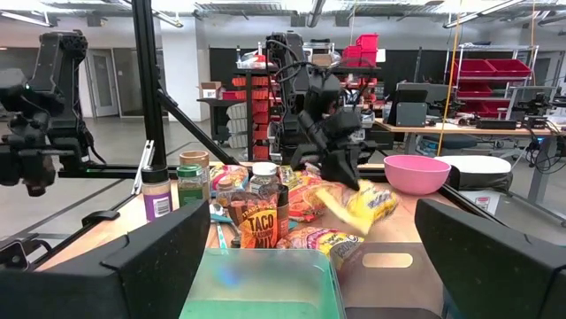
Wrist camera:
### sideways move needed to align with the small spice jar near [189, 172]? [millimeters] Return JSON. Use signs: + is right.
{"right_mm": -177}

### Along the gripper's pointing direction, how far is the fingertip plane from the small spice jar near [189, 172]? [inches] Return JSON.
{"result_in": 14.4}

